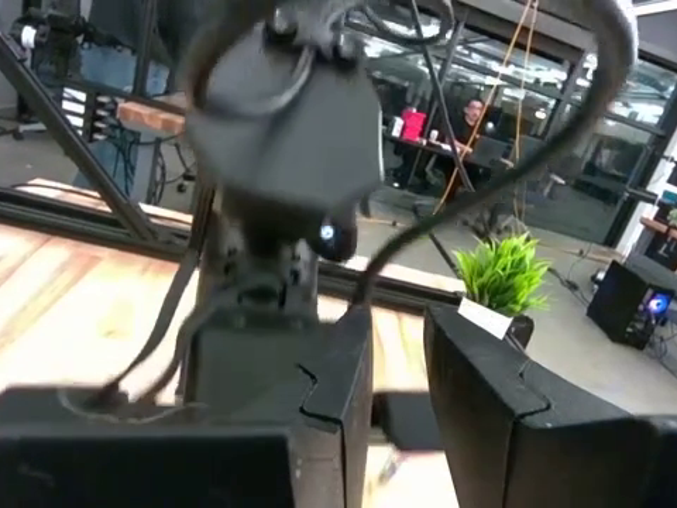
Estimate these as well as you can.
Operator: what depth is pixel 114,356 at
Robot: around 42.4 cm
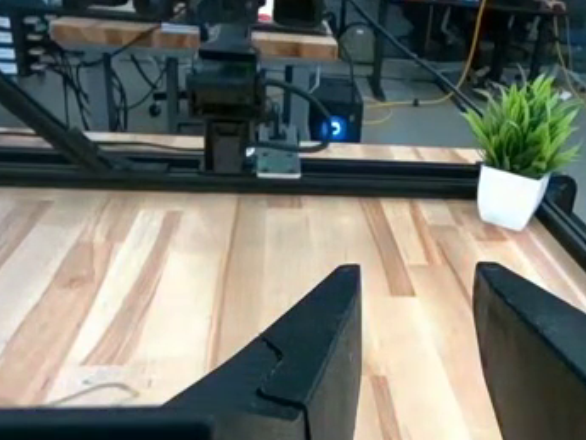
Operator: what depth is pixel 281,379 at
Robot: around 6.5 cm
